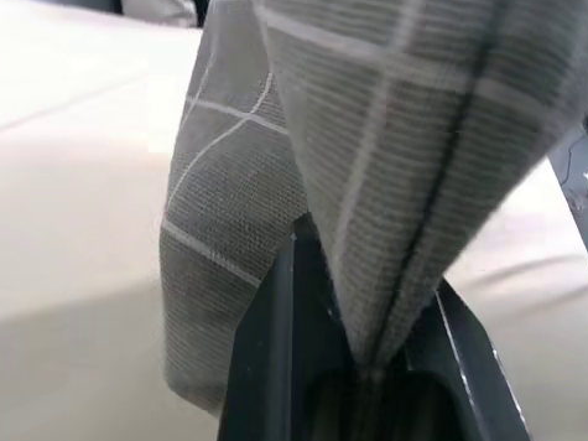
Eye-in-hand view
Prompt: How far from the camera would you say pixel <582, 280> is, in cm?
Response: It's about 25.6 centimeters away.

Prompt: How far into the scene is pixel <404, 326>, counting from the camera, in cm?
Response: I'd estimate 6.1 centimeters.

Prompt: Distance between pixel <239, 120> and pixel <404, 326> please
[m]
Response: I get 0.058 meters.

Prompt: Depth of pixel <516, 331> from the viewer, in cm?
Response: I'd say 21.7 centimeters.

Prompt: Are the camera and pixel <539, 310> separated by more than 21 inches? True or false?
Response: False

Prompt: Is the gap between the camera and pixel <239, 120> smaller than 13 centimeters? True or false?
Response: True

